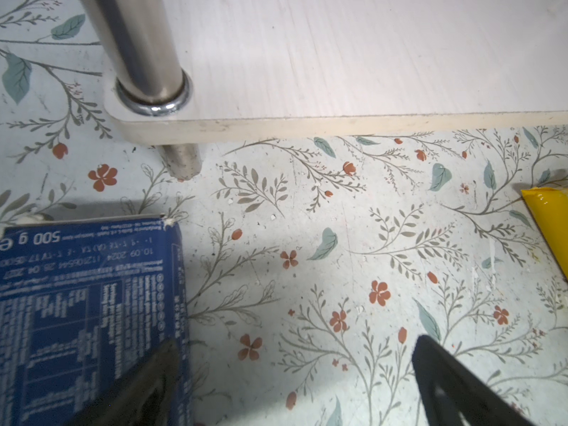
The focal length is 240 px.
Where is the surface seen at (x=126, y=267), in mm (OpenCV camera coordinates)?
(-72, 24, 113)

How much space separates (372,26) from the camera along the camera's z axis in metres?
0.156

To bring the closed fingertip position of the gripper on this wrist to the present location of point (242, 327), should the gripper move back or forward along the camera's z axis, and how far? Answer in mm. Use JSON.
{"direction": "forward", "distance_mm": 48}

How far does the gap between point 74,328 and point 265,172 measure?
128 millimetres

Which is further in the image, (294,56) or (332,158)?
(332,158)

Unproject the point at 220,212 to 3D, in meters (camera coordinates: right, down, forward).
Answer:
(-0.042, 0.000, 0.164)

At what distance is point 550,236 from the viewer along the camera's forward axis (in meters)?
0.205

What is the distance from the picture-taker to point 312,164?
190mm

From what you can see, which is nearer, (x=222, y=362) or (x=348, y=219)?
(x=222, y=362)

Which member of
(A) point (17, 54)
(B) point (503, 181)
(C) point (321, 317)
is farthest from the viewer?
(B) point (503, 181)

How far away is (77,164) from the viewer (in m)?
0.158

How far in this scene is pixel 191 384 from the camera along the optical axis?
0.424ft

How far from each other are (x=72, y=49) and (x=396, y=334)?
0.985 feet

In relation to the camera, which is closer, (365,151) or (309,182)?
(309,182)

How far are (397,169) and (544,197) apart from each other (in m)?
0.142

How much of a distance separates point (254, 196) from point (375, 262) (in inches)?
3.91

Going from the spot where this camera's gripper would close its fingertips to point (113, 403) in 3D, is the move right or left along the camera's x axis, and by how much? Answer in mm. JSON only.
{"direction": "left", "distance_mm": 50}

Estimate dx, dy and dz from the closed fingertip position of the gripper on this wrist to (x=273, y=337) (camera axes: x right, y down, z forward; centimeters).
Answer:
(-1.1, 2.0, 4.9)

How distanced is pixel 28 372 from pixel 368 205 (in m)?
0.198

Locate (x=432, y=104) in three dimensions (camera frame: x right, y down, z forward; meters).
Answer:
(0.092, -0.063, 0.143)

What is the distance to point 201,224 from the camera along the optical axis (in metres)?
0.159

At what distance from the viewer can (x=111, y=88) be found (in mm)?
107

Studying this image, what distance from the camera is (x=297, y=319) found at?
0.150 metres

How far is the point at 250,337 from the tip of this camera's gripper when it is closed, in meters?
0.057

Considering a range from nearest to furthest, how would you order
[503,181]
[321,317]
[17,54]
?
1. [321,317]
2. [17,54]
3. [503,181]

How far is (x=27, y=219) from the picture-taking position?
0.468ft

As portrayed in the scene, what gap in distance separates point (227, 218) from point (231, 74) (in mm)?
81
